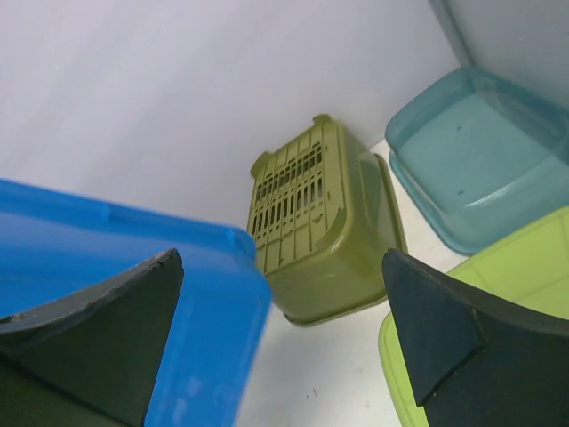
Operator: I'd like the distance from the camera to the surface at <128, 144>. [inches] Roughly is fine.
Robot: 31 in
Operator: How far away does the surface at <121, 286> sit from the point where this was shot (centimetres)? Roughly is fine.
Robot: 10 cm
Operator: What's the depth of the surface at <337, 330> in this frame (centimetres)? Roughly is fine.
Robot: 59 cm
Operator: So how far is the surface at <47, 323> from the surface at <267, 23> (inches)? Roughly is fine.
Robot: 27 in
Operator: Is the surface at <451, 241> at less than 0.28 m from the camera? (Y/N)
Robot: N
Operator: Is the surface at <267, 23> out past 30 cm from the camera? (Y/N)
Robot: Y
